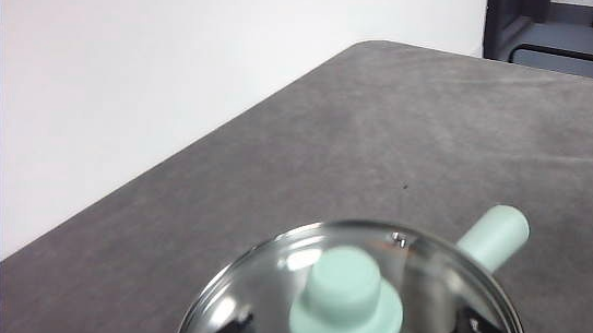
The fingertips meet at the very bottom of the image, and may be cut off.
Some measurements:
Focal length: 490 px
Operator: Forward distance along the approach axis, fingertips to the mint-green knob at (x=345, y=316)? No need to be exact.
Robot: The mint-green knob at (x=345, y=316) is 0.07 metres ahead.
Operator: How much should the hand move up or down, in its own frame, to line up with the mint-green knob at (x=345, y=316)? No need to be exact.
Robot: You'd move 0.04 metres down.
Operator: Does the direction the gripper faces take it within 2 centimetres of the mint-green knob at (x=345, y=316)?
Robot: no
